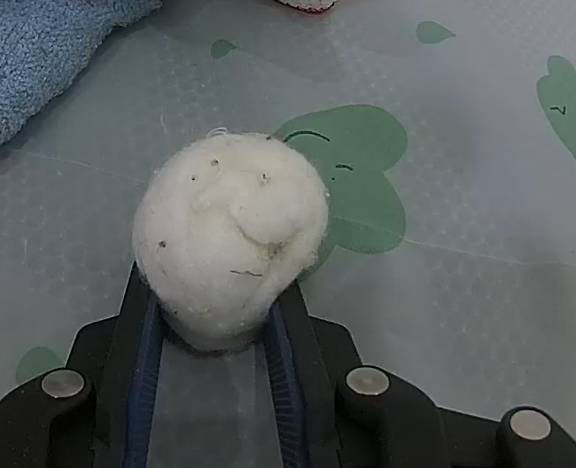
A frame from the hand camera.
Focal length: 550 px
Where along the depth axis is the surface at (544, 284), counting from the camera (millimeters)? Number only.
135
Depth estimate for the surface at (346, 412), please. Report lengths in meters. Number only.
0.080
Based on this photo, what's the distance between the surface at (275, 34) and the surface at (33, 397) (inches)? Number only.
5.5
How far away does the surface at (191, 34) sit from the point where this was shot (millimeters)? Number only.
169
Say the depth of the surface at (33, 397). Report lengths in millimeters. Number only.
73
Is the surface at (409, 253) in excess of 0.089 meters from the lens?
yes
